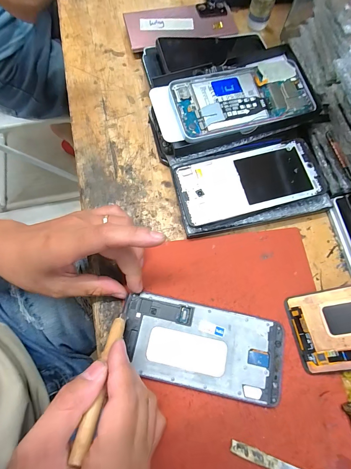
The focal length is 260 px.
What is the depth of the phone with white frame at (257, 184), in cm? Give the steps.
Endpoints: (183, 198), (314, 164)
Physical size ≈ 15.1 cm
Size in the image = √((314 - 183)² + (198 - 164)²) = 135 px
Depth = focal length · physical size / size in the image = 260 · 15.1 / 135 = 29.1 cm
